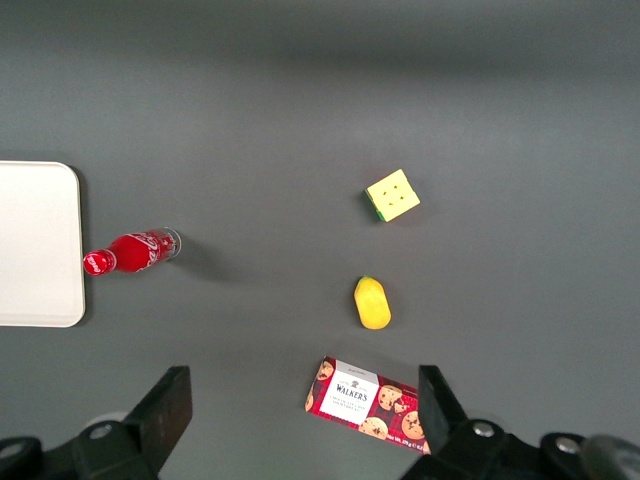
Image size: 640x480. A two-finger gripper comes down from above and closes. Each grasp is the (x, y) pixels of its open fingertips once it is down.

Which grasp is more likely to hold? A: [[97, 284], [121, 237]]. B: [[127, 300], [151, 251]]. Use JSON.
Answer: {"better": "A", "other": "misses"}

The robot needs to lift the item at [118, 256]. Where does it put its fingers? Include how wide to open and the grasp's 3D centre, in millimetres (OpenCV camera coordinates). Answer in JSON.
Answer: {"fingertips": [[91, 247], [120, 278]], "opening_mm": 51, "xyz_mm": [-267, 28, 469]}

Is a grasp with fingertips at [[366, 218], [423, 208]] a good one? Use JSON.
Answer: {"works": true}

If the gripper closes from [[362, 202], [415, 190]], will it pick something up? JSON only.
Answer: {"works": true}

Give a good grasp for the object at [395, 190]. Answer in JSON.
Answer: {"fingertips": [[367, 209], [411, 183]]}

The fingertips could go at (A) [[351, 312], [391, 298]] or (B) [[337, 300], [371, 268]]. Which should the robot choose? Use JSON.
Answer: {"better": "A", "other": "slips"}

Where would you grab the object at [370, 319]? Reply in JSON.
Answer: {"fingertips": [[350, 306], [390, 295]]}

